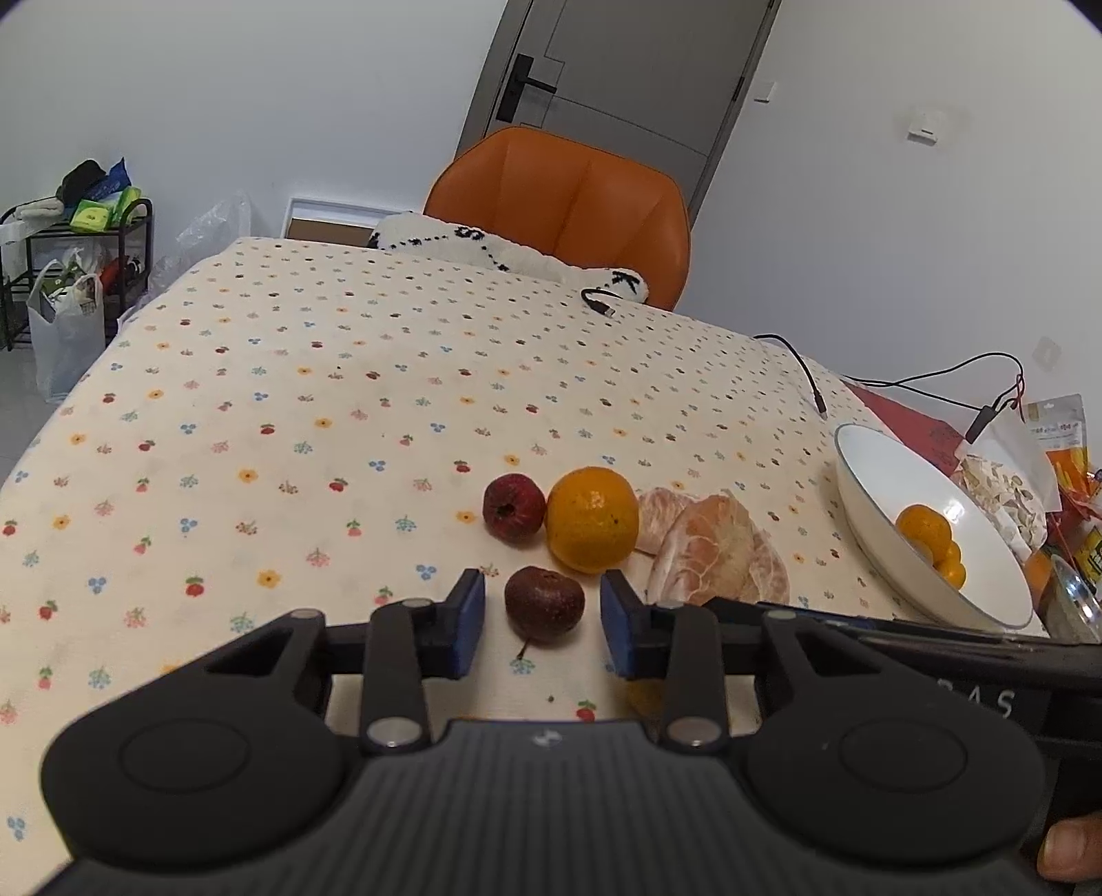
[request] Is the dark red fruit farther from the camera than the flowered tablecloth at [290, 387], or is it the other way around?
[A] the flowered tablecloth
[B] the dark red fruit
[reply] [A] the flowered tablecloth
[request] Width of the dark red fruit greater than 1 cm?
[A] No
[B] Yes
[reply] [B] Yes
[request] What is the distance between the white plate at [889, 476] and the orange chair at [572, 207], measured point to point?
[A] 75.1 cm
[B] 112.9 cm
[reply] [A] 75.1 cm
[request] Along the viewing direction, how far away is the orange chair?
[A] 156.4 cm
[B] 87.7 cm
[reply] [B] 87.7 cm
